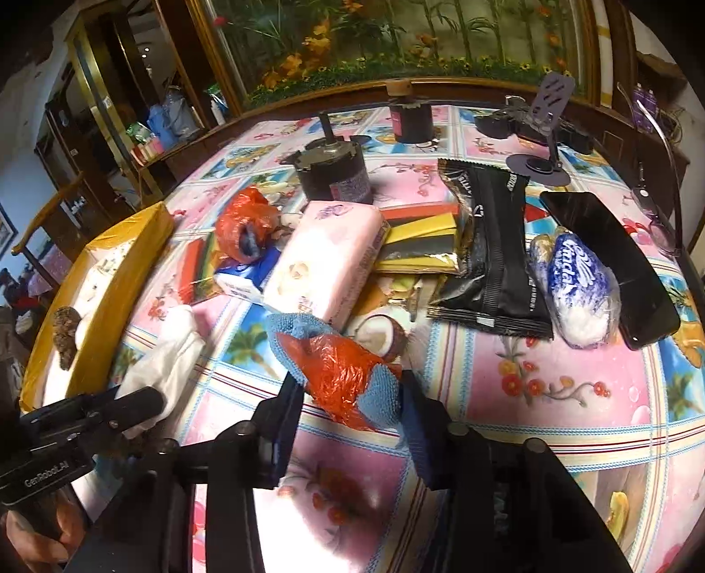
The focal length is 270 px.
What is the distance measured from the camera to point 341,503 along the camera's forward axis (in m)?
0.10

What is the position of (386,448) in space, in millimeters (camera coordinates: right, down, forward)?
(16, 75, 110)

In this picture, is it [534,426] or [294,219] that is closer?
[534,426]

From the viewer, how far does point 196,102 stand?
3.786ft

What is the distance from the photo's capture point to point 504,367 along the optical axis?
0.12 meters

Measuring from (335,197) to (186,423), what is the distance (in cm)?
19.8

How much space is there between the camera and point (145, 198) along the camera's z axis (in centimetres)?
176.4

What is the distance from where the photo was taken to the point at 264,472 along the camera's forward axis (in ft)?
0.20

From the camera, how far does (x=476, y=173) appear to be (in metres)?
0.17

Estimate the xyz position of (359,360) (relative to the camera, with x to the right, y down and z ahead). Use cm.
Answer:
(0.3, 2.8, 10.3)

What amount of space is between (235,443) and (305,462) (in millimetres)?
62

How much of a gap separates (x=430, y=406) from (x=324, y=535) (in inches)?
3.17

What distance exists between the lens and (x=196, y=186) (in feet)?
1.36

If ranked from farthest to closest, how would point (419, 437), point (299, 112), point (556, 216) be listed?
point (299, 112) > point (556, 216) > point (419, 437)

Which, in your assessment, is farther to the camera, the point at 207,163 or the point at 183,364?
the point at 207,163

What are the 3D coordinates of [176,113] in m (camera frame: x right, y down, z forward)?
(-1.051, -1.083, 1.150)

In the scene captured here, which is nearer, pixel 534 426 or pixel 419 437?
pixel 419 437

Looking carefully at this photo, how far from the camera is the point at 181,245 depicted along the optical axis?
0.29 metres

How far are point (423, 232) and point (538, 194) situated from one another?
161 millimetres

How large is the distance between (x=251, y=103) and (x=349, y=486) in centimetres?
166.2

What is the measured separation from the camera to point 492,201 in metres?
0.15

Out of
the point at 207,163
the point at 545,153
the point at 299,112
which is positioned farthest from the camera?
the point at 299,112

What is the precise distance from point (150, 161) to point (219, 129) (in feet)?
2.42
